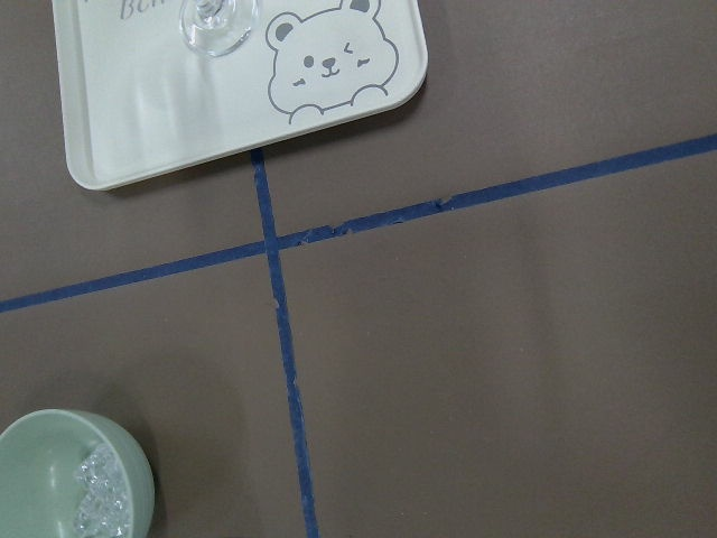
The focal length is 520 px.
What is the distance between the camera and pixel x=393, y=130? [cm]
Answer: 38 centimetres
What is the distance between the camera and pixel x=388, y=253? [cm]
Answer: 37 centimetres
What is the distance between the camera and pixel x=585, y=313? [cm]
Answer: 33 centimetres
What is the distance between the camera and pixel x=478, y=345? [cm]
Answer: 35 centimetres
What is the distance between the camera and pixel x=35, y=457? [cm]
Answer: 40 centimetres
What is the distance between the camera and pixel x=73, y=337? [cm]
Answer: 43 centimetres
